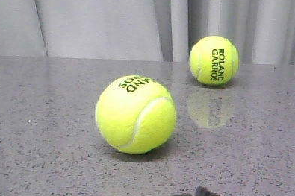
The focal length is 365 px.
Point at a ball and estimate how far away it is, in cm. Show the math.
Location: (135, 114)
Edge pixels: (95, 114), (175, 114)
Span in the image = 175 - 95 = 80 px
True span: about 6.7 cm
Depth = focal length * true span / span in the image = 365 * 6.7 / 80 = 30.6 cm
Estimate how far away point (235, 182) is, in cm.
29.2
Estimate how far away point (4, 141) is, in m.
0.35
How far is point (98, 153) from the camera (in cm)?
32.7
